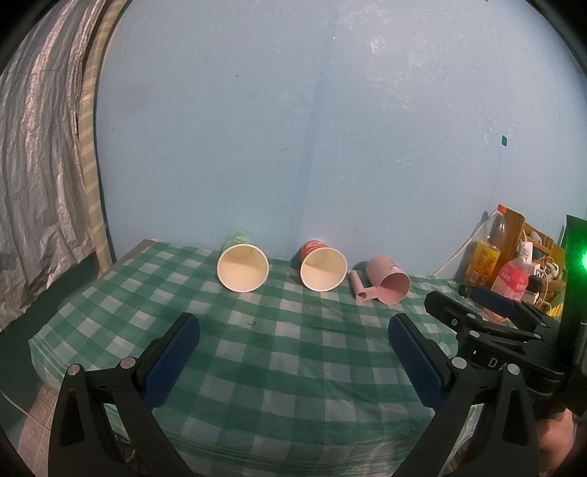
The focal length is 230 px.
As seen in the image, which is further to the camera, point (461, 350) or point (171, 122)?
point (171, 122)

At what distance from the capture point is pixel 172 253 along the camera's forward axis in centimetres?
44.3

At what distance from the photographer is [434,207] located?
0.486m

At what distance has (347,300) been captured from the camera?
409 millimetres

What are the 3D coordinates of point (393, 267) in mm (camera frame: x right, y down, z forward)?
(194, 54, 413)

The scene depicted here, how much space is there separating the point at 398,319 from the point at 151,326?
30.3 cm

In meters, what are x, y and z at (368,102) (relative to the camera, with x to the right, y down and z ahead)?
(0.154, -0.283, 0.395)

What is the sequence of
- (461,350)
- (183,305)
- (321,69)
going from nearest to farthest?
(461,350), (183,305), (321,69)

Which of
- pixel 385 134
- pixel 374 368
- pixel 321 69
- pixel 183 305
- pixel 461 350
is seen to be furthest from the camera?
pixel 385 134

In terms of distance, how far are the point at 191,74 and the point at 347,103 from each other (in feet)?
1.104

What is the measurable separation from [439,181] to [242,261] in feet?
1.590

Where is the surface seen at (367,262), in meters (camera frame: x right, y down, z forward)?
(0.181, 0.057, 0.533)

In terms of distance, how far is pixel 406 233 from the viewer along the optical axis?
0.510 m

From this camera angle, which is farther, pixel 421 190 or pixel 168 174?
pixel 421 190

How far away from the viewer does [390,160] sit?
17.49 inches

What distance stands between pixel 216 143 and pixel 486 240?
2.566ft

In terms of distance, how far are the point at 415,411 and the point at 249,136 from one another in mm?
531

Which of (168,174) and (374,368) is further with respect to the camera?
(168,174)

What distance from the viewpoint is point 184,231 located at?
48.2 centimetres

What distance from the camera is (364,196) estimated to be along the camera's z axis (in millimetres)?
473

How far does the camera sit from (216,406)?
178 millimetres

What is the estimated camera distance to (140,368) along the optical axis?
57 millimetres

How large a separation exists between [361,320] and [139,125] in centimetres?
61.3
